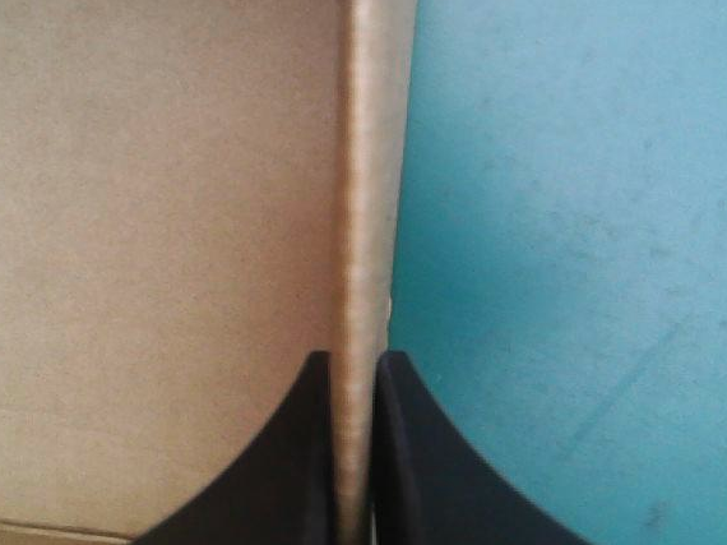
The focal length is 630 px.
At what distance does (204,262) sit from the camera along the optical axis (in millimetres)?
178

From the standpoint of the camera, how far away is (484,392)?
7.30 inches

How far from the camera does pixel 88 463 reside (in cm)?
19.8

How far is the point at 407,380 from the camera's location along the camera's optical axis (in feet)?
0.348

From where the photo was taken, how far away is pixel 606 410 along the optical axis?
0.183 m

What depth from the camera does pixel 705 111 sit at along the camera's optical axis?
0.165 m

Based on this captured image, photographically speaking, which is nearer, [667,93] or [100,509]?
[667,93]

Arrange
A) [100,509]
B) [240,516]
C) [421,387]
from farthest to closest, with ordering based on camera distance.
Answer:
[100,509], [421,387], [240,516]

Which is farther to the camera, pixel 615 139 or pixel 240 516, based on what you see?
pixel 615 139

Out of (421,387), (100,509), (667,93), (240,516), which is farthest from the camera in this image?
(100,509)

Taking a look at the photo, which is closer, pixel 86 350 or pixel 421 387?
pixel 421 387

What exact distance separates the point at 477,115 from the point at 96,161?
10.6cm

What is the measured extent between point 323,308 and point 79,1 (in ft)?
0.340

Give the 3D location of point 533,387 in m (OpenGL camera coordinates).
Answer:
(0.048, -0.032, -0.184)

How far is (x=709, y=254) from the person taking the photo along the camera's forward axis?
0.565 feet

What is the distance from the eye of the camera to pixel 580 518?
0.190 meters

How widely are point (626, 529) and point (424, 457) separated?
13.4 centimetres

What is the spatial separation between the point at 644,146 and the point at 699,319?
0.163 ft

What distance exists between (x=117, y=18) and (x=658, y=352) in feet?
0.560

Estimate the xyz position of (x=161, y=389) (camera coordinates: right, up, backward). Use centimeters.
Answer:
(-6.0, -3.5, -19.0)

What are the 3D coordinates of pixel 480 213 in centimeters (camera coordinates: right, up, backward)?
(3.3, 1.6, -17.6)

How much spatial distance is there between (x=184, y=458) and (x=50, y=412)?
4.4 cm

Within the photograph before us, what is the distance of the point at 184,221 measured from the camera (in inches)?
6.89
